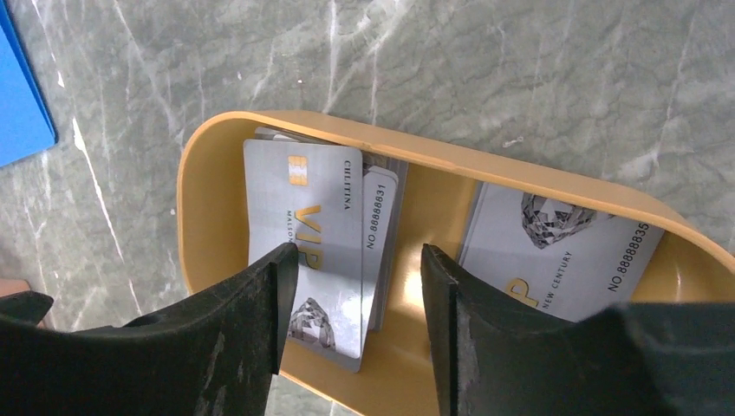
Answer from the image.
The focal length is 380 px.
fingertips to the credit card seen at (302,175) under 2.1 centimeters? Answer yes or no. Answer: No
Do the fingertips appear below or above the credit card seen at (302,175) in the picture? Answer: Below
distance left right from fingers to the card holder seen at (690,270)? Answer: Right by 10.4 centimeters
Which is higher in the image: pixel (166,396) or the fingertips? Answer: The fingertips
